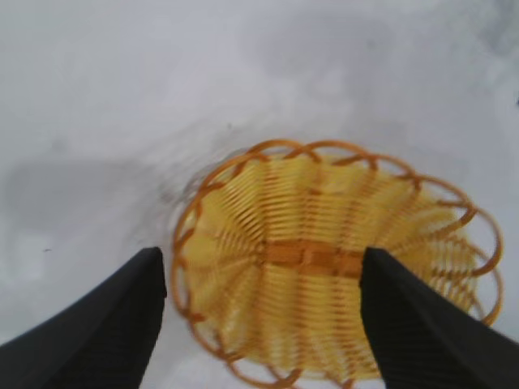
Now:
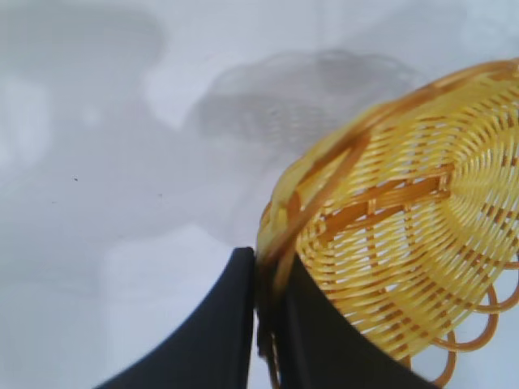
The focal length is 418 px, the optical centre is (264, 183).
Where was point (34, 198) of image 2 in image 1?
[19, 278]
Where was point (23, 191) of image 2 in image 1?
[6, 273]
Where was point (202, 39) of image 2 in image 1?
[145, 66]
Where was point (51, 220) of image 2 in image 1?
[43, 297]
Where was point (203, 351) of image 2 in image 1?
on the gripper
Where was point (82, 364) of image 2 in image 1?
out of view
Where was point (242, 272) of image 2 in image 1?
on the gripper
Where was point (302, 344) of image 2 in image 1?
on the gripper
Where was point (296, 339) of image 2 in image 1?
on the gripper
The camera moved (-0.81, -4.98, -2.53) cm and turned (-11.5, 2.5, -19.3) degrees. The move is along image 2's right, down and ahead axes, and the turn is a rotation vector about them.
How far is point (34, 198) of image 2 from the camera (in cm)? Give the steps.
Match in image 1: (19, 278)
Lens distortion: small
Without the rotation = (19, 278) rotated by (11.5, -2.5, 19.3) degrees = (-9, 105)
Shift in y = 105 - 198 = -93 px
Pixels from centre = 105 - 183 = -78 px
Depth = (focal length · move down - pixels from centre · move ahead) / shift = (418 · (-4.98) - (-78) · (-2.53)) / (-93) = (-2081.64 - 197.34) / (-93) = -2278.98 / (-93) = 24.5 cm
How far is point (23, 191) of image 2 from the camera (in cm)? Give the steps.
Match in image 1: (6, 273)
Lens distortion: small
Without the rotation = (6, 273) rotated by (11.5, -2.5, 19.3) degrees = (-21, 95)
Shift in y = 95 - 191 = -96 px
Pixels from centre = 95 - 183 = -88 px
Depth = (focal length · move down - pixels from centre · move ahead) / shift = (418 · (-4.98) - (-88) · (-2.53)) / (-96) = (-2081.64 - 222.64) / (-96) = -2304.28 / (-96) = 24.0 cm
